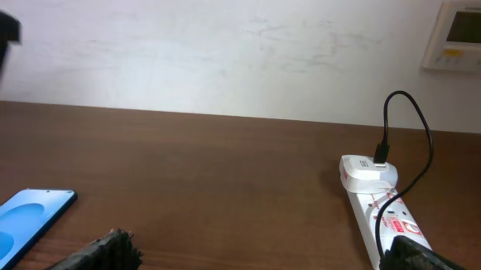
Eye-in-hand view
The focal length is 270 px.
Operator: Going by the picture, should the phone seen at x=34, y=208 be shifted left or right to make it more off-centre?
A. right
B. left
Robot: B. left
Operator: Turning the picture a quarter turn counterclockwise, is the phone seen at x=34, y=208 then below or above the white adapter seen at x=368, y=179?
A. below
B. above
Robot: A. below
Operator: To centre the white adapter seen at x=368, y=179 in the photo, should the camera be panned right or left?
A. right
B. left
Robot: A. right
